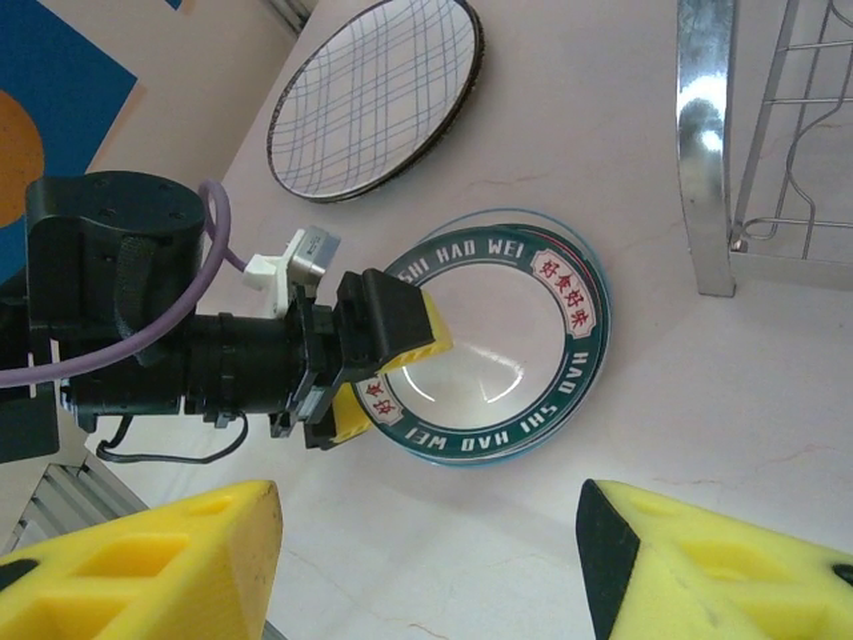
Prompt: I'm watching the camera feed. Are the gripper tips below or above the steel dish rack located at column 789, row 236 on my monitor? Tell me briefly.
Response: In the image, the gripper tips are below the steel dish rack located at column 789, row 236.

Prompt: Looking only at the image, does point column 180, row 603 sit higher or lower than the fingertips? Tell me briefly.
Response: In the image, point column 180, row 603 appears lower than the fingertips.

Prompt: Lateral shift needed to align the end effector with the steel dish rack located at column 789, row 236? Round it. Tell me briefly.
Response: About 22 centimetres to the right.

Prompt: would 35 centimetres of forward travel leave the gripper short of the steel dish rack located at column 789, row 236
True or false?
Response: false

